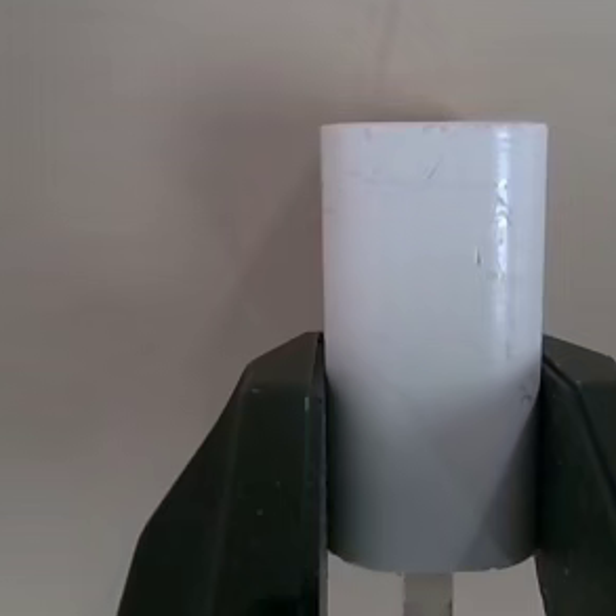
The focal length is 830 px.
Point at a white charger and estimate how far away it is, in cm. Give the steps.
Pixel: (432, 345)
Endpoints: (326, 377), (539, 377)
Span in pixels = 539 - 326 = 213 px
Actual span ≈ 2.2 cm
Depth = focal length * actual span / span in pixels = 830 * 2.2 / 213 = 8.6 cm
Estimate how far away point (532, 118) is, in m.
0.108
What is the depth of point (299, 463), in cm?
7.1
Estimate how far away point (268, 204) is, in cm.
10.5
